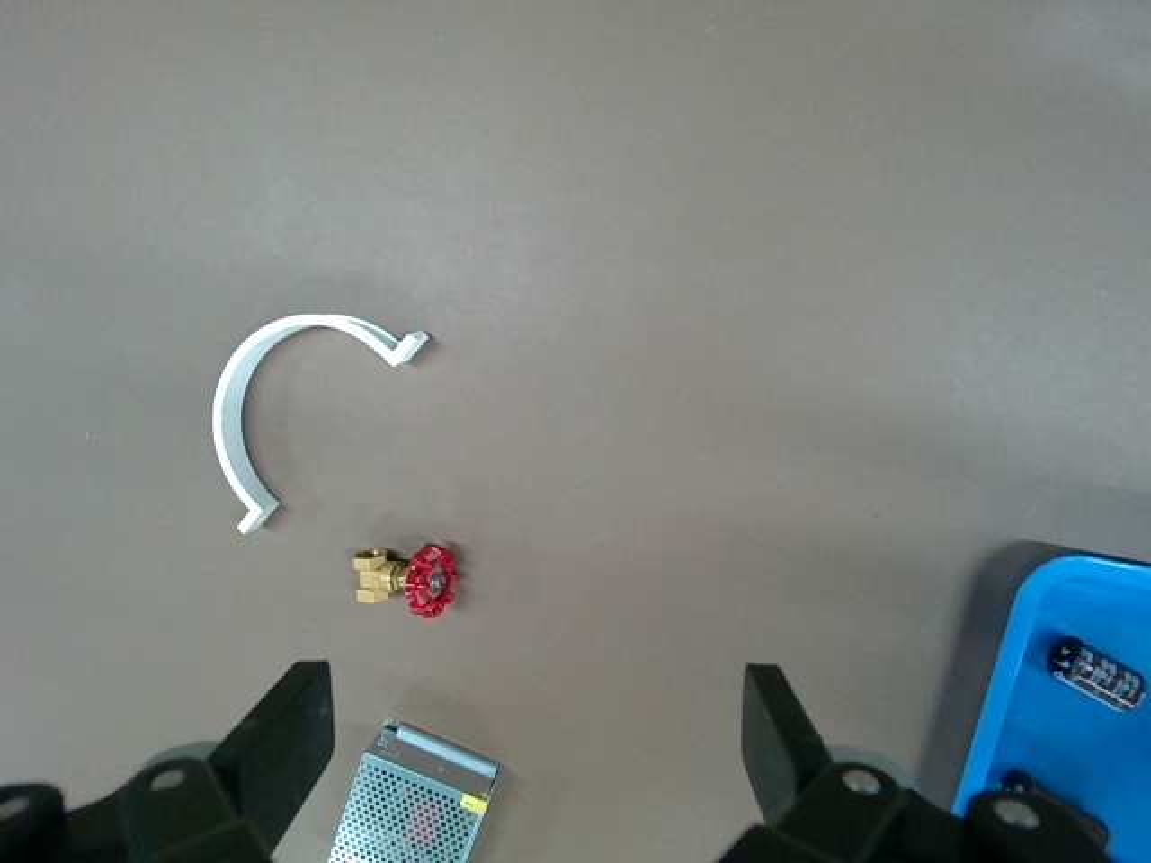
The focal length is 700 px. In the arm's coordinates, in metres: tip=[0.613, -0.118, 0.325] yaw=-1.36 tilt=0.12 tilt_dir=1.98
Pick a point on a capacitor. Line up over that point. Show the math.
Capacitor: at (1076, 664)
Spot straight below the gripper: (621, 474)
Offset right in the picture: about 0.289 m
Offset up in the picture: about -0.119 m
Picture right, in the arm's axes = (cos(yaw), sin(yaw)) = (cos(-1.36), sin(-1.36)) = (0.209, -0.978)
Picture up, in the arm's axes = (-sin(yaw), cos(yaw)) = (0.978, 0.209)
Move = offset right * picture right + offset up * picture up = 0.289 * (0.209, -0.978) + (-0.119) * (0.978, 0.209) = (-0.056, -0.308) m
New position = tip + move = (0.613, -0.118) + (-0.056, -0.308) = (0.557, -0.426) m
Length of the move = sqrt((-0.056)^2 + (-0.308)^2) = 0.313 m
Lined up before moving (within 0.02 m)? 0.313 >= 0.02, so no
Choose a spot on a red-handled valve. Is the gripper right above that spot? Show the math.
Red-handled valve: at (428, 583)
Spot straight below the gripper: (621, 474)
Offset right in the picture: about -0.131 m
Offset up in the picture: about -0.069 m
Picture right, in the arm's axes = (cos(yaw), sin(yaw)) = (cos(-1.36), sin(-1.36)) = (0.209, -0.978)
Picture up, in the arm's axes = (-sin(yaw), cos(yaw)) = (0.978, 0.209)
Move = offset right * picture right + offset up * picture up = -0.131 * (0.209, -0.978) + (-0.069) * (0.978, 0.209) = (-0.095, 0.114) m
New position = tip + move = (0.613, -0.118) + (-0.095, 0.114) = (0.518, -0.004) m
Length of the move = sqrt((-0.095)^2 + 0.114^2) = 0.148 m
Lined up (within 0.02 m)? 0.148 >= 0.02, so no
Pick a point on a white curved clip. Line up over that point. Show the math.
White curved clip: at (392, 349)
Spot straight below the gripper: (621, 474)
Offset right in the picture: about -0.152 m
Offset up in the picture: about 0.091 m
Picture right, in the arm's axes = (cos(yaw), sin(yaw)) = (cos(-1.36), sin(-1.36)) = (0.209, -0.978)
Picture up, in the arm's axes = (-sin(yaw), cos(yaw)) = (0.978, 0.209)
Move = offset right * picture right + offset up * picture up = -0.152 * (0.209, -0.978) + 0.091 * (0.978, 0.209) = (0.057, 0.168) m
New position = tip + move = (0.613, -0.118) + (0.057, 0.168) = (0.670, 0.050) m
Length of the move = sqrt(0.057^2 + 0.168^2) = 0.177 m
Lined up before moving (within 0.02 m)? 0.177 >= 0.02, so no
